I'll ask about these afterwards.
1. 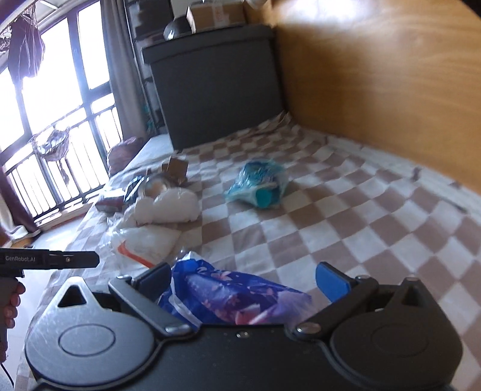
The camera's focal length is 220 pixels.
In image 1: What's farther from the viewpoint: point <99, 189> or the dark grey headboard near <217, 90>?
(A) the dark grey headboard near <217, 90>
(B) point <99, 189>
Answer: (B) point <99, 189>
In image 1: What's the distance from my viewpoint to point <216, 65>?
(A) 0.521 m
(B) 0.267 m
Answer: (A) 0.521 m
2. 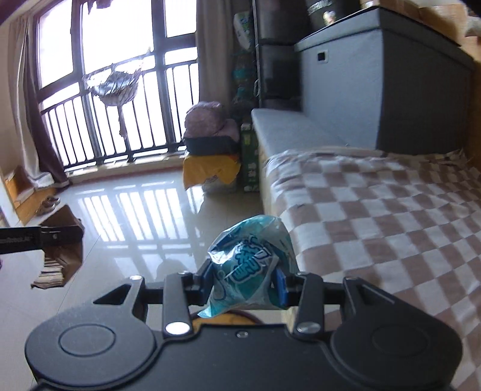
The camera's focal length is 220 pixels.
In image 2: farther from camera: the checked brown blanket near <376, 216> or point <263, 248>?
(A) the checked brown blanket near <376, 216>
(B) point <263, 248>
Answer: (A) the checked brown blanket near <376, 216>
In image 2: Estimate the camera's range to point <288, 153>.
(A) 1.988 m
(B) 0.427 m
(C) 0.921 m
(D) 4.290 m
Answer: (B) 0.427 m
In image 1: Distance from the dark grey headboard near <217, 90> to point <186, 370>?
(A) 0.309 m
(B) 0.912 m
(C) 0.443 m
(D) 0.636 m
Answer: (D) 0.636 m
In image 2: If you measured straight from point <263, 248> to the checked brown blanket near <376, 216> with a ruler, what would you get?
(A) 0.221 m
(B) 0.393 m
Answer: (A) 0.221 m
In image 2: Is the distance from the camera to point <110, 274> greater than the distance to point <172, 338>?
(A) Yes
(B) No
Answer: (A) Yes
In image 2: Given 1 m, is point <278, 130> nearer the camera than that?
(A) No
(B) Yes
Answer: (B) Yes
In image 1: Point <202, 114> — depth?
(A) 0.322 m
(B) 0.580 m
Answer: (B) 0.580 m
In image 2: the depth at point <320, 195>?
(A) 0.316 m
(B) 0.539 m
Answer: (A) 0.316 m
